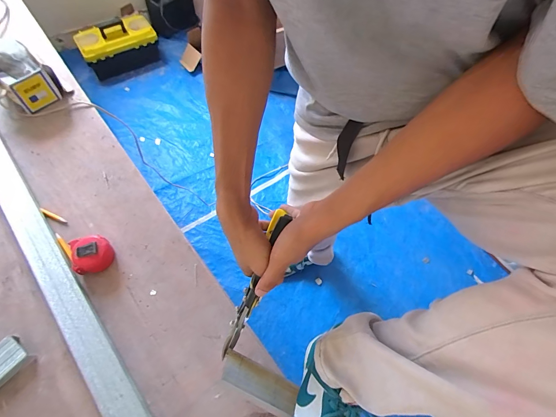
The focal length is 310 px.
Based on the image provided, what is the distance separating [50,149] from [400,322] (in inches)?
30.79

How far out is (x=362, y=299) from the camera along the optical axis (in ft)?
4.303

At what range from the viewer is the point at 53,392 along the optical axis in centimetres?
48.2

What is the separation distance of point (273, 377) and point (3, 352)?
1.399 feet

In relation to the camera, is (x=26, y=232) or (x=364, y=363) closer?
(x=364, y=363)

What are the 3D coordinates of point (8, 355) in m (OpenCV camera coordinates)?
(-0.423, 0.231, 0.488)

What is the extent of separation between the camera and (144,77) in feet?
6.244

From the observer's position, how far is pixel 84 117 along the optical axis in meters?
0.741

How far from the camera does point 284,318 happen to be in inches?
49.54

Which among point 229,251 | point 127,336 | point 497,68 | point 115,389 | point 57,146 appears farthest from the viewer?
point 229,251

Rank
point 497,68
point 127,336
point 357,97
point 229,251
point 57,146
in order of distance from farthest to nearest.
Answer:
point 229,251
point 57,146
point 127,336
point 357,97
point 497,68

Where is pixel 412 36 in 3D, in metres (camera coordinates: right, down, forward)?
(0.120, -0.152, 0.276)

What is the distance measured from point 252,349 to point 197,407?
0.380 feet

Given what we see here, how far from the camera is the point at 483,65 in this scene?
0.275m

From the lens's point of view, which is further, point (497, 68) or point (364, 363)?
point (364, 363)

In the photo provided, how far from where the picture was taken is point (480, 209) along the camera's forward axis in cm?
31.5

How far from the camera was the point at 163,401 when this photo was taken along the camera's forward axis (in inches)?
18.93

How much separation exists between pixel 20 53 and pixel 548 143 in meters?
0.988

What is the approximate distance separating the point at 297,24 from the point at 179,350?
50.1 centimetres

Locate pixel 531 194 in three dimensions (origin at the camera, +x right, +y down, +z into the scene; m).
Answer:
(0.204, -0.012, 0.251)

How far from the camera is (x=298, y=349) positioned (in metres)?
1.191

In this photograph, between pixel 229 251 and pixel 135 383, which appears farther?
pixel 229 251

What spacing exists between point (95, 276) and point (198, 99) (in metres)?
1.509
